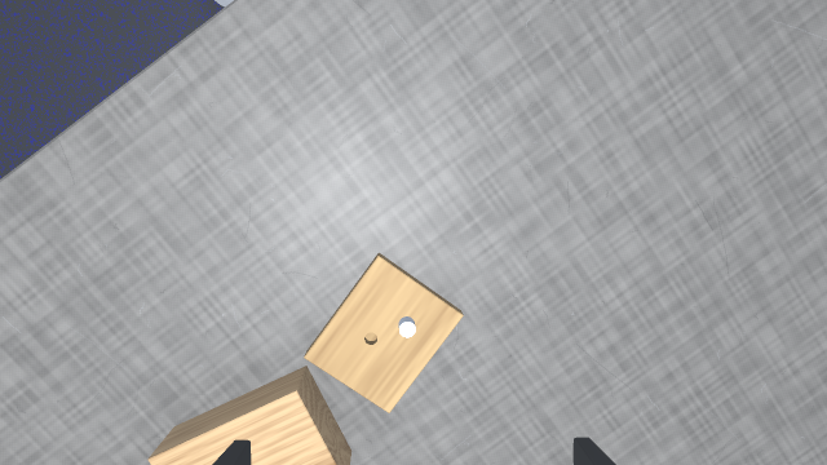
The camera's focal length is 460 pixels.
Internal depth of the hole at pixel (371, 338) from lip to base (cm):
0.5
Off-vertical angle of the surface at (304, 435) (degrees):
90
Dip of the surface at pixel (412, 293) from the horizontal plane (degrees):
0
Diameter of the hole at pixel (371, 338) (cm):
0.7
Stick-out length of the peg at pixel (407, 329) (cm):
0.8
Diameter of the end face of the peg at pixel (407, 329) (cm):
0.9
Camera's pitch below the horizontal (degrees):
81
